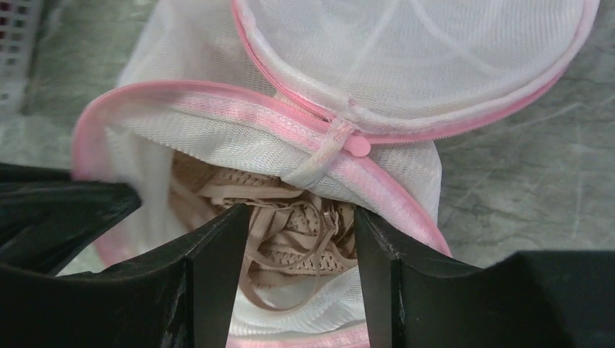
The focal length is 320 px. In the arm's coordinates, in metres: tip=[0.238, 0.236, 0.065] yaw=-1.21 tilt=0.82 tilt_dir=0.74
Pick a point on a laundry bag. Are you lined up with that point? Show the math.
Laundry bag: pixel (278, 109)
Spot straight below the gripper: (309, 207)
Gap right in the picture ≈ 0.001 m
Gap up in the picture ≈ 0.047 m
Picture right, in the arm's axes = (cos(yaw), sin(yaw)) = (cos(-1.21), sin(-1.21)) = (0.353, -0.936)
Picture up, in the arm's axes = (-sin(yaw), cos(yaw)) = (0.936, 0.353)
Move = gap right × picture right + gap up × picture up = 0.001 × (0.353, -0.936) + 0.047 × (0.936, 0.353) = (0.044, 0.016) m
New position = tip + move = (0.238, 0.236) + (0.044, 0.016) = (0.282, 0.252) m
Length of the move = √(0.044² + 0.016²) = 0.047 m
Lined up (within 0.02 m)? 0.047 ≥ 0.02, so no
